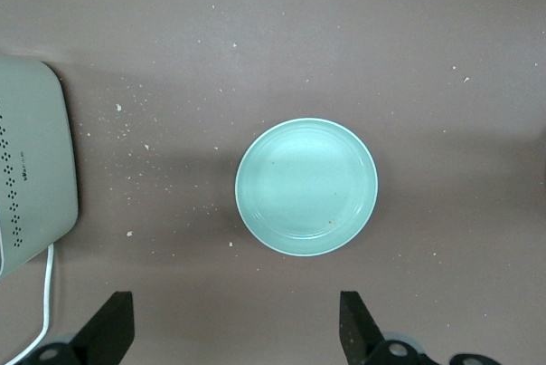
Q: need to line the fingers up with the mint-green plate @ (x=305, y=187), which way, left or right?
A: right
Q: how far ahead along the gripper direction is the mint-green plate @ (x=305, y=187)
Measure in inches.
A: 13.5
